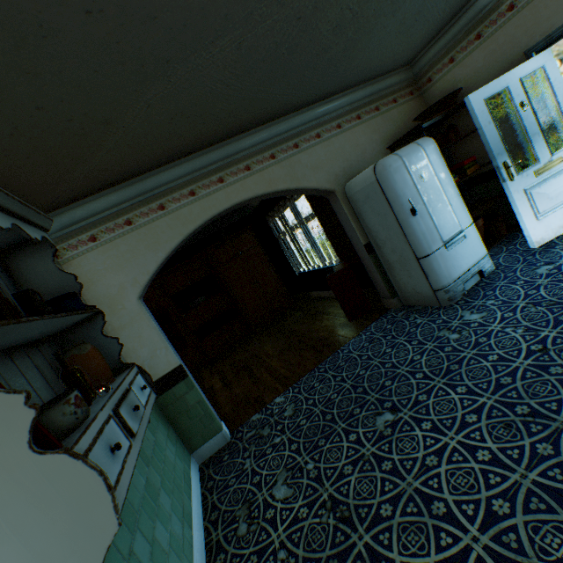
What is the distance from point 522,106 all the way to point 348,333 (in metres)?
3.66

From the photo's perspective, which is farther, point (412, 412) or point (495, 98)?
point (495, 98)

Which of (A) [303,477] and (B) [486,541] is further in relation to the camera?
(A) [303,477]

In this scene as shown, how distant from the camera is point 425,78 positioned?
15.0ft

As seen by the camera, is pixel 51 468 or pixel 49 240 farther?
pixel 49 240

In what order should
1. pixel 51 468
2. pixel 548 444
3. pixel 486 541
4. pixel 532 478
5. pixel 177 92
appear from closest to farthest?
pixel 51 468, pixel 486 541, pixel 532 478, pixel 548 444, pixel 177 92

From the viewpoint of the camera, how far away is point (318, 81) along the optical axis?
11.0ft

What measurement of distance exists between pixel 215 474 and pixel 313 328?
309 centimetres

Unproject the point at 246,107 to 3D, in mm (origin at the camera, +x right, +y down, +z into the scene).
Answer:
(-374, -1872, 3033)

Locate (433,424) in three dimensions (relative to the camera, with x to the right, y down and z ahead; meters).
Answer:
(1.16, 1.09, 2.15)

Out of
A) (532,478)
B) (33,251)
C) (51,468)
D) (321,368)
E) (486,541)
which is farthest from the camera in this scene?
(321,368)

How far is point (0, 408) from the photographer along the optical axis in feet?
2.69

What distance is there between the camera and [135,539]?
5.02 ft

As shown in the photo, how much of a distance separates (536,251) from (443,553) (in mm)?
3858

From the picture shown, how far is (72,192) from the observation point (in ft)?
9.01

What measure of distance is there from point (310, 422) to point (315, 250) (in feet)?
14.5

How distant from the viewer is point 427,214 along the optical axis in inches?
139

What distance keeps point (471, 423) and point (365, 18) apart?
362cm

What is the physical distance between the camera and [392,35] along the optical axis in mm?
3293

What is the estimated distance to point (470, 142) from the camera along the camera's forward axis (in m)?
4.50

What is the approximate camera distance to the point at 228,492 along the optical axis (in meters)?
2.65

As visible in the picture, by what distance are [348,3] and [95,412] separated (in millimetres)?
3383

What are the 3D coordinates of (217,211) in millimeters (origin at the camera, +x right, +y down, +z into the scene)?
(-805, -883, 3555)
